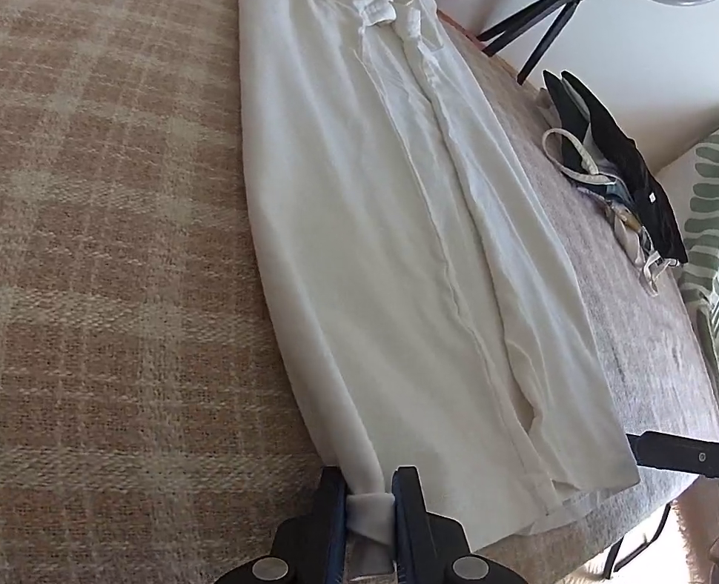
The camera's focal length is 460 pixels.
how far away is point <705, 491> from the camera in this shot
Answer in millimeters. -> 624
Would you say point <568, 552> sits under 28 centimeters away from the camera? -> yes
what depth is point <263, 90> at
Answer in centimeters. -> 18
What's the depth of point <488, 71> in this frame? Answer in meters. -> 0.48
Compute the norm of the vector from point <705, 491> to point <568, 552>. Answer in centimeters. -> 76
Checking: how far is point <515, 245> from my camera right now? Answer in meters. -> 0.26
